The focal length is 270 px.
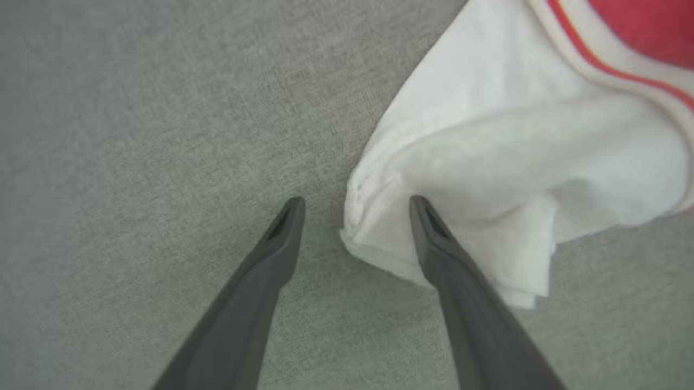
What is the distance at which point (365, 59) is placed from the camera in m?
0.10

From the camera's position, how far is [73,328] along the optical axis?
13.7cm

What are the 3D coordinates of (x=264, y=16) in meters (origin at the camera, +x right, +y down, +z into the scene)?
(-0.033, -0.068, 0.105)

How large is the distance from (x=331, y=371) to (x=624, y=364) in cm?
14.6

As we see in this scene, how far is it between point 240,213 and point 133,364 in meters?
0.11

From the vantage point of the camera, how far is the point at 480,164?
103 millimetres

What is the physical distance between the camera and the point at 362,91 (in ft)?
0.34

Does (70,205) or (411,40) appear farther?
(70,205)

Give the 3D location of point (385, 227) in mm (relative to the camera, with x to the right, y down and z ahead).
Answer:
(17, 18, 112)

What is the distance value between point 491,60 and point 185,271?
16.1 cm

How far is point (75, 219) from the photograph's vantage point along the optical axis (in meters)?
0.12

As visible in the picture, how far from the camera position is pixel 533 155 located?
100mm

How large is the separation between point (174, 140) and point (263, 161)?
41 mm

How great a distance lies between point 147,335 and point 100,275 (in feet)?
0.13

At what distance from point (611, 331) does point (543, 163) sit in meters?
0.09

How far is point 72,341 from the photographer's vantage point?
13.9 cm

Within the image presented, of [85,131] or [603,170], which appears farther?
[85,131]

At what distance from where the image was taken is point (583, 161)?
96 millimetres

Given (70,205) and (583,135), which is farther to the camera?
(70,205)

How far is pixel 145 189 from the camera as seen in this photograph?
0.12 m

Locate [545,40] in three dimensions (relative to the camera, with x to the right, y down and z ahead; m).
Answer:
(0.076, -0.056, 0.098)
